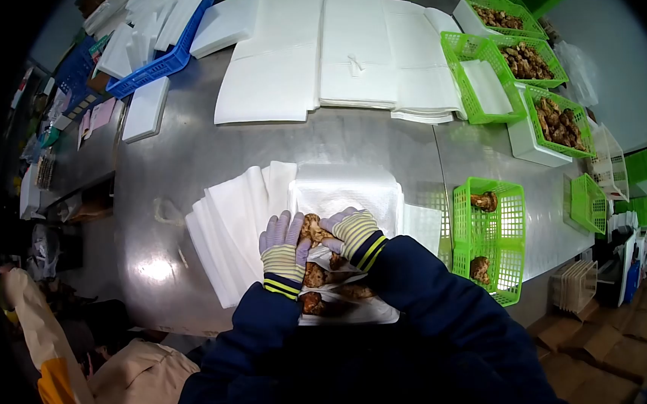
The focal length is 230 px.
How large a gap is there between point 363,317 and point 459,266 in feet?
0.973

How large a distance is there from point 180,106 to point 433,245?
88.4 cm

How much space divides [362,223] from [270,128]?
37.5 centimetres

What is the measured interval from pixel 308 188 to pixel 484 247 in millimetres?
526

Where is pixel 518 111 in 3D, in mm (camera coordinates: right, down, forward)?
(614, -313, 509)

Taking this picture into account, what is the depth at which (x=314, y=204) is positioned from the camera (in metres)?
0.468

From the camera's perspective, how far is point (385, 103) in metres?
0.567

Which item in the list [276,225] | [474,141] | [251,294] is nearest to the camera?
[251,294]

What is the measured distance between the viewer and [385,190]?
44.7 cm

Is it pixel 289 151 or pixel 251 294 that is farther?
pixel 289 151

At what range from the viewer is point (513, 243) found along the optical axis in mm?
489

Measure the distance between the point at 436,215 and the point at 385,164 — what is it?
192mm

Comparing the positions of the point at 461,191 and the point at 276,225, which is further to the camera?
the point at 461,191

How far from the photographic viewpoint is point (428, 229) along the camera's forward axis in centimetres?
56.0

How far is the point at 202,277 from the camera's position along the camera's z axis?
0.539 metres

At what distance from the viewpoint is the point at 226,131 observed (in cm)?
58.9

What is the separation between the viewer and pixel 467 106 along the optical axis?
570 mm

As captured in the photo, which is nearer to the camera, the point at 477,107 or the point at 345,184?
the point at 345,184

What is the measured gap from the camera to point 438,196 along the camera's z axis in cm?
57.5

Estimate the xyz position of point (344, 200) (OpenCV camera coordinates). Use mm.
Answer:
(41, -4, 461)

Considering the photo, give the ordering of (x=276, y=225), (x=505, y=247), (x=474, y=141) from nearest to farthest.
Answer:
(x=276, y=225) → (x=505, y=247) → (x=474, y=141)

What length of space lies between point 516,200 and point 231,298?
817mm

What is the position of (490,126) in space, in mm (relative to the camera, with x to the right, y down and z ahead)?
(546, -268, 600)
